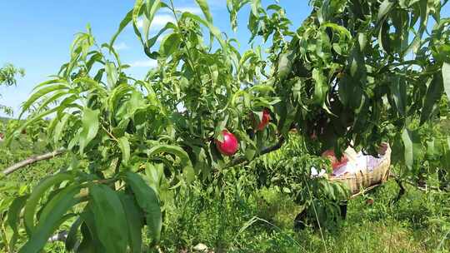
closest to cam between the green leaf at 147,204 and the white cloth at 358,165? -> the green leaf
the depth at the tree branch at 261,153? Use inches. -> About 72.8 in.
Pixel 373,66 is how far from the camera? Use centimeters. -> 162.4 cm.
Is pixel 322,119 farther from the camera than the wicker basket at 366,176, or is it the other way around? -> I think the wicker basket at 366,176.
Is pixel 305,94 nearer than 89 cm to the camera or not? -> no
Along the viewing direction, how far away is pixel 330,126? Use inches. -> Depth: 67.0 in.
